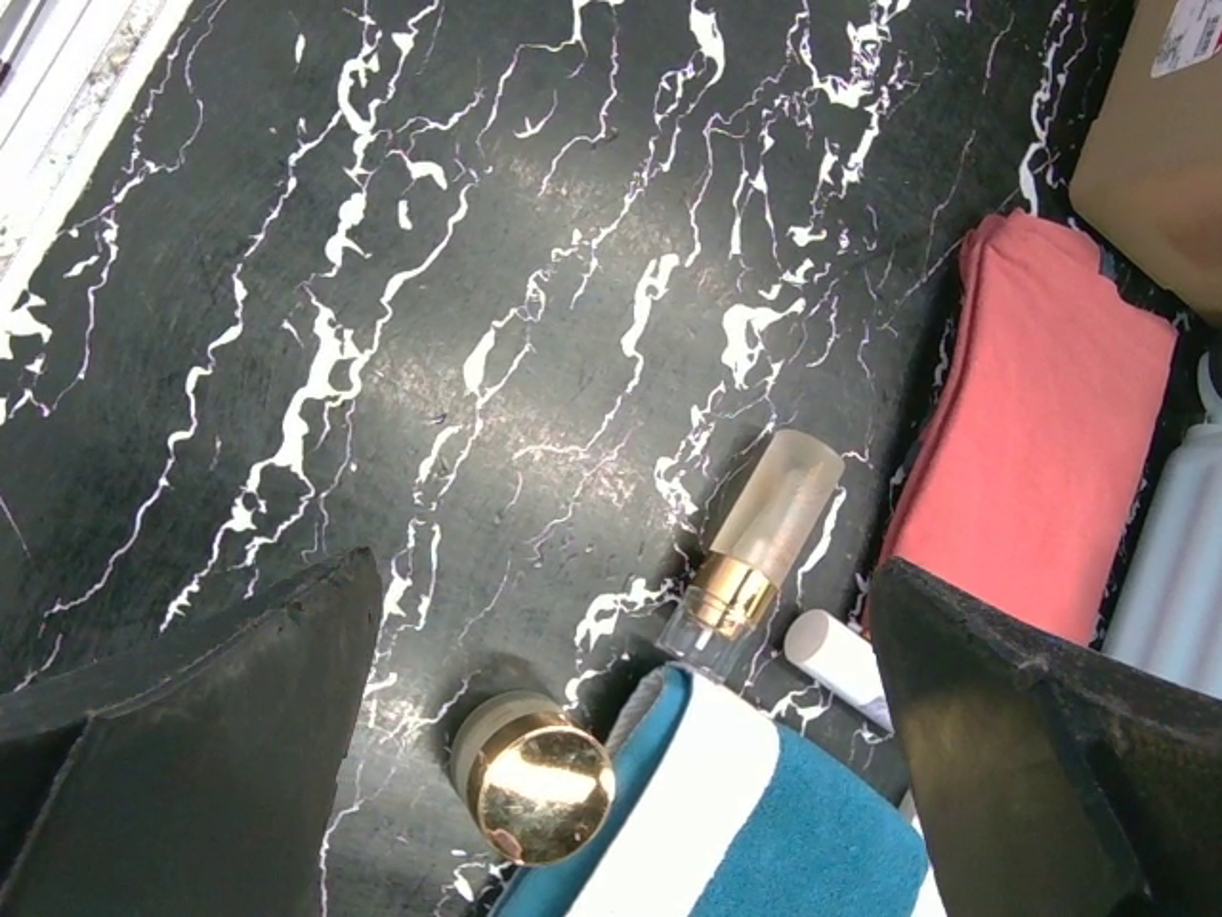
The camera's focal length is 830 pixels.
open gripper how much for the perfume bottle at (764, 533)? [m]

~0.036 m.

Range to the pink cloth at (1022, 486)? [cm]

~45.7 cm.

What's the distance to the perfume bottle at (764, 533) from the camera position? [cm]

~37.2 cm.

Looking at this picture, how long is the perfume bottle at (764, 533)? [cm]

~11.6 cm.

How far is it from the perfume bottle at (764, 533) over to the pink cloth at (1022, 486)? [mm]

~179 mm.

